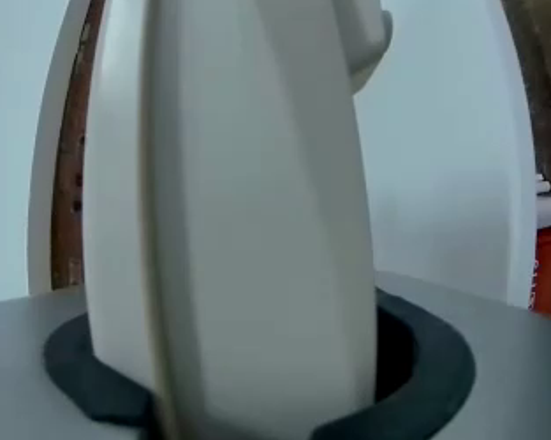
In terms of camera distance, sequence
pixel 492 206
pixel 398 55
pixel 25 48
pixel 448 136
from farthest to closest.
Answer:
1. pixel 25 48
2. pixel 398 55
3. pixel 448 136
4. pixel 492 206

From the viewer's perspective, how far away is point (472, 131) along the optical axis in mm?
113

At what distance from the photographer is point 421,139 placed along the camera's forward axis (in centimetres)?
15.8

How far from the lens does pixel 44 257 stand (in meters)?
0.615

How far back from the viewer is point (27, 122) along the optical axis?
0.502 m

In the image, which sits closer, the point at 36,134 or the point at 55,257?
the point at 36,134

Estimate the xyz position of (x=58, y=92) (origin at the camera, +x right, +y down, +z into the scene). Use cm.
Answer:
(-61.5, -31.5, 54.8)

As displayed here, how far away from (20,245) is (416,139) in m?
0.858

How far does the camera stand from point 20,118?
0.499 meters

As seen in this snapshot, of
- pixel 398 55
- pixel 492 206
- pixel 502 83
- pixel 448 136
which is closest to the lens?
pixel 502 83

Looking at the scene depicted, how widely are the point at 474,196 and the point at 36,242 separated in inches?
33.88

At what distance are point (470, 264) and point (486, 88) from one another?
0.087 metres

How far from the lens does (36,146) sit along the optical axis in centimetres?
51.8

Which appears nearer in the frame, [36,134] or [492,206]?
[492,206]

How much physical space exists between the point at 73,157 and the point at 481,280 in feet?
2.941

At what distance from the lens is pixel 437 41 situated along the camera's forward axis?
120mm

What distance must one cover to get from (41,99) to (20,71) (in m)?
0.148

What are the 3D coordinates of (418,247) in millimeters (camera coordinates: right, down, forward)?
(95, 22, 175)

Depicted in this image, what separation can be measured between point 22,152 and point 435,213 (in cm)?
85.1

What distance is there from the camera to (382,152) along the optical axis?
0.215 m

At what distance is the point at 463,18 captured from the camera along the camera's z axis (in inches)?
3.76

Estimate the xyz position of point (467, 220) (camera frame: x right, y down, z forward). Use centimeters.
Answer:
(9.9, 0.6, 12.6)

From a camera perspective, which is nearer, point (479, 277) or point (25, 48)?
point (479, 277)
